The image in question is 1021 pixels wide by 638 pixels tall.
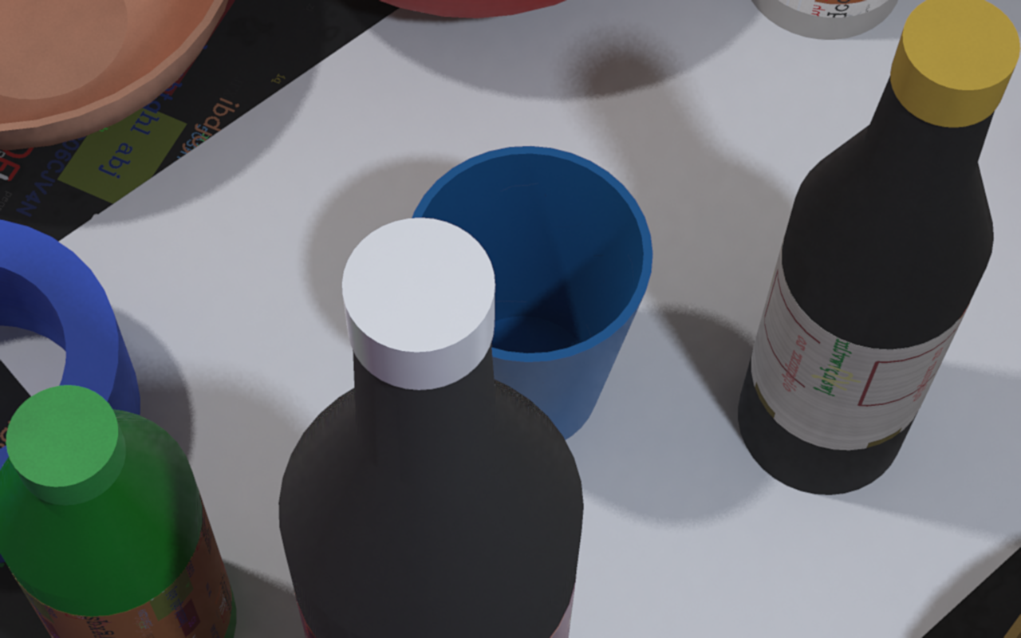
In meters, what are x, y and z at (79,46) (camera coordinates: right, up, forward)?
(-0.170, 0.107, 0.768)

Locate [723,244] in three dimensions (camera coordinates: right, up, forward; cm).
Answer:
(8.0, 2.8, 73.5)

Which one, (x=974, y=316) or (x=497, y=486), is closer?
(x=497, y=486)

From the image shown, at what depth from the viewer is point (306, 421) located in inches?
27.52

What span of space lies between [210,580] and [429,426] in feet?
0.726

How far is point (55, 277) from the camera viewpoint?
0.670m

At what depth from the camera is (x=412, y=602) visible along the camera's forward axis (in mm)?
457

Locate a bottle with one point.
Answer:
(429,464)

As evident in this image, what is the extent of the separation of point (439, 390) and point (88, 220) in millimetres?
375

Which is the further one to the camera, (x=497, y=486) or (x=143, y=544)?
(x=143, y=544)

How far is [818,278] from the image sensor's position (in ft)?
1.874

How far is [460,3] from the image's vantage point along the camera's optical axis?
714mm

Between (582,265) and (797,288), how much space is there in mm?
109

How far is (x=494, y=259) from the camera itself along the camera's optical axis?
26.90 inches

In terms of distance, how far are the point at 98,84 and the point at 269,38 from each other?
0.070 m

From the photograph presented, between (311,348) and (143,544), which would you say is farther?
(311,348)

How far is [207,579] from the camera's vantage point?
1.977 feet

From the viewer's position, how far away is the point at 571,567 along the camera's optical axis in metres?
0.483
